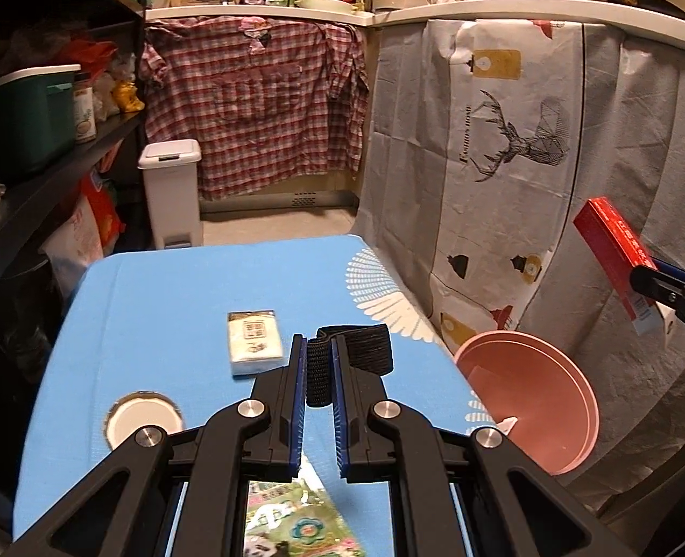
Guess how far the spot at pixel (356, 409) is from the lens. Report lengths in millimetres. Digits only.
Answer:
81
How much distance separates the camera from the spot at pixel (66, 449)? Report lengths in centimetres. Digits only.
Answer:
19.4
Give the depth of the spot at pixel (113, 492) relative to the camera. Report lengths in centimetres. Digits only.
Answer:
4.7
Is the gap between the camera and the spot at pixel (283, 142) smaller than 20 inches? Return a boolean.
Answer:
False
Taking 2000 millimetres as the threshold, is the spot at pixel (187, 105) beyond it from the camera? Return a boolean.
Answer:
False
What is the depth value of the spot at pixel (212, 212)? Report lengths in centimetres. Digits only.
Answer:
125.9
